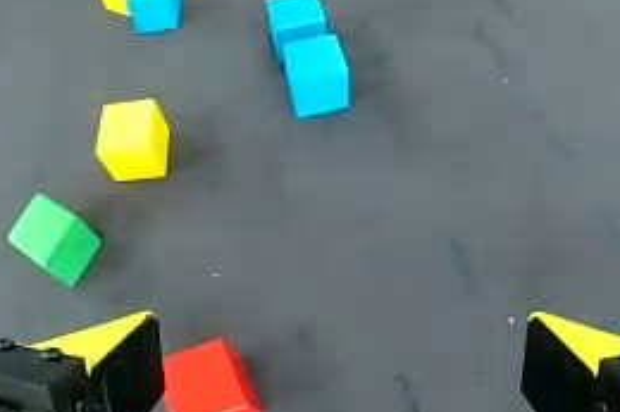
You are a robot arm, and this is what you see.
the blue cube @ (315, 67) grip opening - 1.2in
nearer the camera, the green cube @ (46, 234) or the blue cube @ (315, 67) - The green cube
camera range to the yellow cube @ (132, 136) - 9.1in
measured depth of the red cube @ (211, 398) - 6.4in
